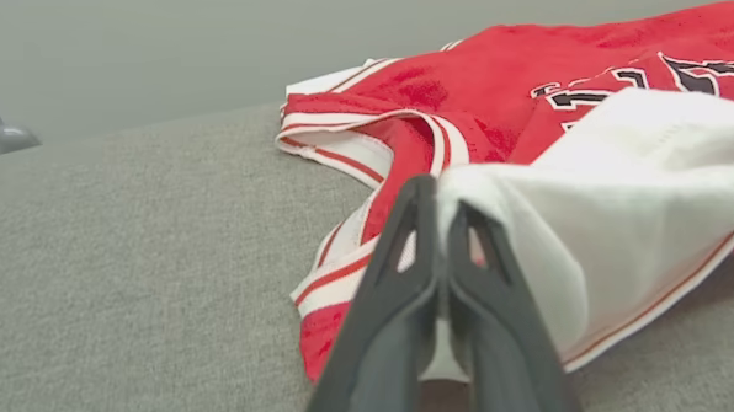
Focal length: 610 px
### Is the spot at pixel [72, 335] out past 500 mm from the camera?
no

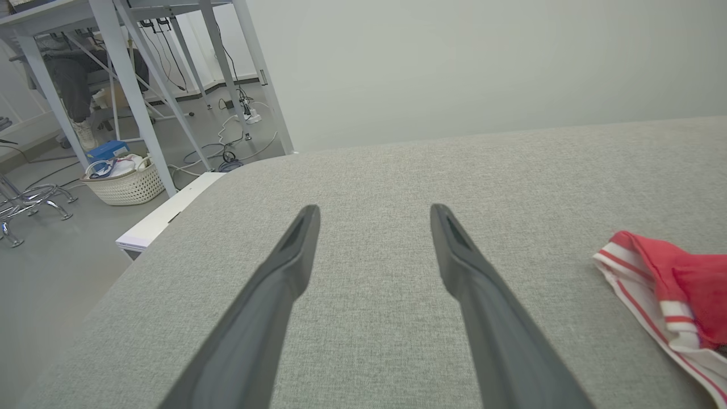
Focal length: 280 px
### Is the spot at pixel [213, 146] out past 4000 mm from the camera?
no

